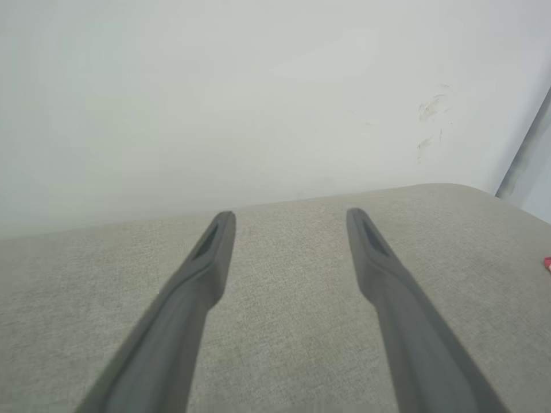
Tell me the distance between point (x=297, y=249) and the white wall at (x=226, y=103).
~29.8 cm.
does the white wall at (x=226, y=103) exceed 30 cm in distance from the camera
Yes.
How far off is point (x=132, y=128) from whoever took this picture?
~44.4 cm.
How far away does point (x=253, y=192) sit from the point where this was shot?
~58.0 cm.
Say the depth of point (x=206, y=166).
~51.6 cm.
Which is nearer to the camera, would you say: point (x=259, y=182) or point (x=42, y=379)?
Point (x=42, y=379).
